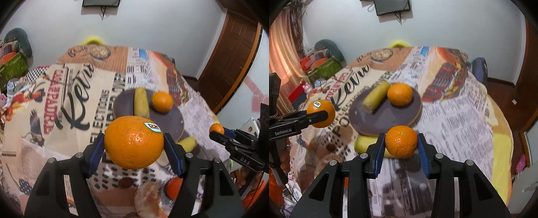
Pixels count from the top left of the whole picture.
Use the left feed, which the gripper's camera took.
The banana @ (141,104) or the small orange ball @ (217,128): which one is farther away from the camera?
The banana.
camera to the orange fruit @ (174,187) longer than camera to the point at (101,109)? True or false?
False.
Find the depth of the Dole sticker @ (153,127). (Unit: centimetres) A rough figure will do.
11 cm.
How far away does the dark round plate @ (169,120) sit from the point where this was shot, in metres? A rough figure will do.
0.27 m.
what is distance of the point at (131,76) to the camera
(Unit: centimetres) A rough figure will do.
39 cm.
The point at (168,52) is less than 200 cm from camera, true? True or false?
True.
